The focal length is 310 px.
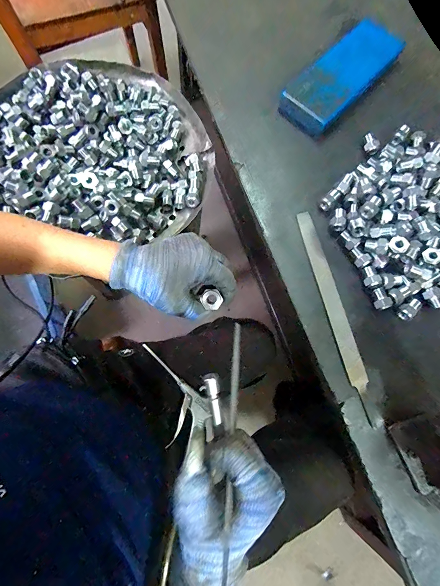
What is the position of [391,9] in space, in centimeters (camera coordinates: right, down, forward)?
(34.2, -56.5, 60.9)

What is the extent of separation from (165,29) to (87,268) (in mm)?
894

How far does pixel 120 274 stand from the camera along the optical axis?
29.2 cm

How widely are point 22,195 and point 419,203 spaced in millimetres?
561

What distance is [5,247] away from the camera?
0.914 ft

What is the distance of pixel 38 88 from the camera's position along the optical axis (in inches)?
19.53

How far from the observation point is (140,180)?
1.660 feet

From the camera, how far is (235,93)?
51.8 cm

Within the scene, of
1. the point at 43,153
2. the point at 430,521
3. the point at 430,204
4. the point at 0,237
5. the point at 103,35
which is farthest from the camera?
the point at 103,35

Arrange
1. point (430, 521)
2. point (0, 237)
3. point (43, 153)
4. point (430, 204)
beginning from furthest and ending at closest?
point (43, 153), point (430, 204), point (430, 521), point (0, 237)

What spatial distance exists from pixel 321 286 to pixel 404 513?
29.5 cm

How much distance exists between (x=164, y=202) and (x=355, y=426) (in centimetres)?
42.5

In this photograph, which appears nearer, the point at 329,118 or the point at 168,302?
the point at 168,302

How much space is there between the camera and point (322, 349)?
1.378ft

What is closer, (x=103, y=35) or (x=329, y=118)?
(x=329, y=118)

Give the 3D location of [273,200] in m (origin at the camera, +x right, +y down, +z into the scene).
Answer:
(0.082, -0.142, 0.471)

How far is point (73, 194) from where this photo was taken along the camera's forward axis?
0.459 metres

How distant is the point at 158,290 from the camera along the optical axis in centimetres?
29.3

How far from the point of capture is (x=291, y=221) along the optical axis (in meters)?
0.455

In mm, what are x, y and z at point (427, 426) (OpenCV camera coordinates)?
(255, 164, 376)

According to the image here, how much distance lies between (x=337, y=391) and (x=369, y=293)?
0.140 metres

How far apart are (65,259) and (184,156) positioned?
13.01 inches

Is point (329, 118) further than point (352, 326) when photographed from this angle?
Yes
